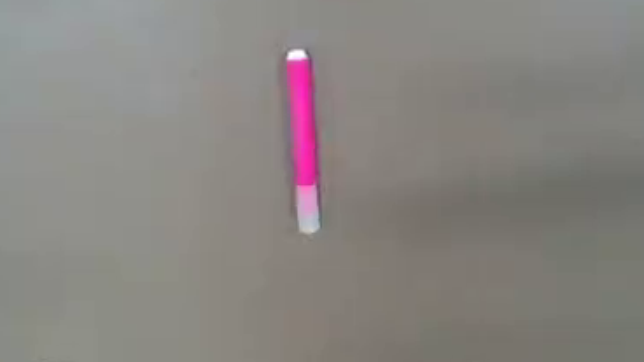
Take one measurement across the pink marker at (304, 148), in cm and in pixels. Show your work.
Physical size ≈ 13.3 cm
Edge pixels: (298, 49), (310, 232)
Size in pixels = sqrt((310 - 298)^2 + (232 - 49)^2) = 183 px
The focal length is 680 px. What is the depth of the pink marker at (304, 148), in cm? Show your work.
Distance = focal length * physical size / size in pixels = 680 * 13.3 / 183 = 49.4 cm
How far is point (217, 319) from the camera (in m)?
0.522
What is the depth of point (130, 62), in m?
0.486
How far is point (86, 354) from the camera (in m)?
0.526
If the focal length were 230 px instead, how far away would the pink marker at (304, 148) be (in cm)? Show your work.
Distance = focal length * physical size / size in pixels = 230 * 13.3 / 183 = 16.7 cm
